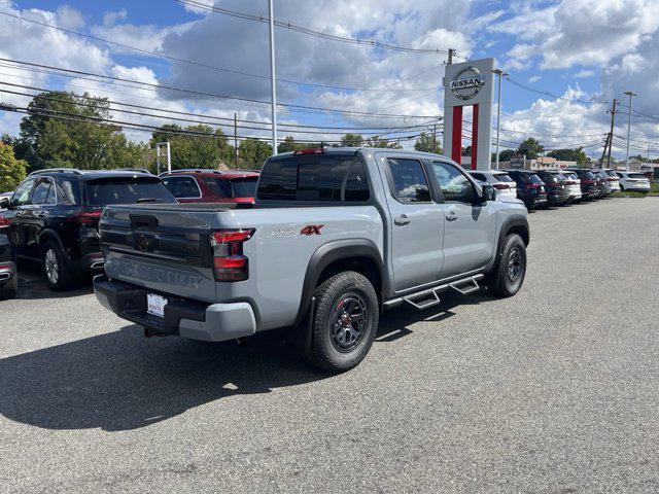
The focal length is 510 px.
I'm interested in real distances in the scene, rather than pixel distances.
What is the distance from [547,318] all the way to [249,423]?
3856 millimetres

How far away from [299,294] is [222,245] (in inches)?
28.9

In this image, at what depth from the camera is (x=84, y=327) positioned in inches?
223

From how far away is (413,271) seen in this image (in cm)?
494

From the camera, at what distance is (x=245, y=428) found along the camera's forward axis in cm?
339

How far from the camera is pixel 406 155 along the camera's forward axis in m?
5.10

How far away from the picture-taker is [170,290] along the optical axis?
379cm

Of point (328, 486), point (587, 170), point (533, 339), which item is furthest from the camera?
point (587, 170)

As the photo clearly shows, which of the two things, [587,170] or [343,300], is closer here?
[343,300]

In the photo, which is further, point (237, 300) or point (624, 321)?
point (624, 321)

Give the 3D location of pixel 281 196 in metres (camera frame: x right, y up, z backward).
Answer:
(-0.51, 0.54, -5.42)

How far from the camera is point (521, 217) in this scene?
272 inches

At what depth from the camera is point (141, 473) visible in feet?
9.48

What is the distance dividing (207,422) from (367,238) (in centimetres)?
192

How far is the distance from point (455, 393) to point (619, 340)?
2.26 metres

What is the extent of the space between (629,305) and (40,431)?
21.2 feet

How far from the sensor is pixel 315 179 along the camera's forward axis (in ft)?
16.6

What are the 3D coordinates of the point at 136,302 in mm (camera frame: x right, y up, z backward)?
(-1527, -436, -4023)

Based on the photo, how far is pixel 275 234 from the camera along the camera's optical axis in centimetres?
360

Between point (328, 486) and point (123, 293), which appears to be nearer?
point (328, 486)

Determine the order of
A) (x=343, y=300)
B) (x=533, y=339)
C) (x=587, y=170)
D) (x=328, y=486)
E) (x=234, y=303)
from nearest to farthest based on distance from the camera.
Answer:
(x=328, y=486) < (x=234, y=303) < (x=343, y=300) < (x=533, y=339) < (x=587, y=170)

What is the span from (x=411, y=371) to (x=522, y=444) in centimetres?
129

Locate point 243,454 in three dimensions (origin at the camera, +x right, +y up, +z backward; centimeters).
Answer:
(-52, -126, -308)
